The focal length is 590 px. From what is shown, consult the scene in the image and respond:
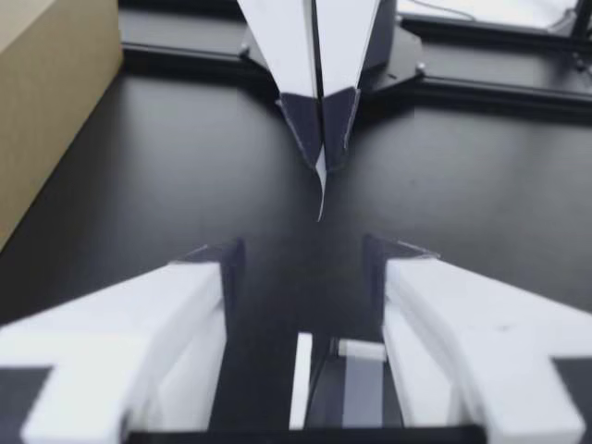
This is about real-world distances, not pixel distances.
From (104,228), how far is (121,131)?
0.421ft

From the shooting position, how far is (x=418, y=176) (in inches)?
20.75

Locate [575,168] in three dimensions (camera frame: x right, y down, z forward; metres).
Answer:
(0.246, -0.047, 0.555)

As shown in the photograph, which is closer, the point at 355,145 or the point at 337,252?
the point at 337,252

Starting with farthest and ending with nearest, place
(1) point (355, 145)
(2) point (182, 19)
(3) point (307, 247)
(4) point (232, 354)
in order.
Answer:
(2) point (182, 19) > (1) point (355, 145) > (3) point (307, 247) > (4) point (232, 354)

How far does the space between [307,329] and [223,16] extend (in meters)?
0.49

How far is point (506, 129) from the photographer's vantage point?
595mm

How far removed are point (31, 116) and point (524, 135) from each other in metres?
0.45

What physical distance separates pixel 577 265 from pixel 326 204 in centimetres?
20.2

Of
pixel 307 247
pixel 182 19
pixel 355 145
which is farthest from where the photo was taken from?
pixel 182 19

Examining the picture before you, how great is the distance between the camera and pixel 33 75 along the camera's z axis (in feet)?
1.42

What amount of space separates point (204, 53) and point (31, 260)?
305 mm

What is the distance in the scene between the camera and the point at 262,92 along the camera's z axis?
24.15 inches

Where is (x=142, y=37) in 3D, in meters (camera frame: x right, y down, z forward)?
(-0.197, -0.210, 0.680)

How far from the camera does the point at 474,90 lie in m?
0.63

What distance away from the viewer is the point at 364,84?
59.9 centimetres

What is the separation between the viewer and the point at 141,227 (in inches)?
17.78

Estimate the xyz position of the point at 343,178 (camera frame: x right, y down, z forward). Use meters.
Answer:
(0.026, -0.035, 0.516)

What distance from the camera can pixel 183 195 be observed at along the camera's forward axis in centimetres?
48.2

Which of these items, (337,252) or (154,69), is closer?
(337,252)

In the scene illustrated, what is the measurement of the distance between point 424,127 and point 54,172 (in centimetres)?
34.3

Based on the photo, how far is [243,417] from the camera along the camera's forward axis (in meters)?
0.34

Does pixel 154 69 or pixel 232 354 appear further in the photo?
pixel 154 69
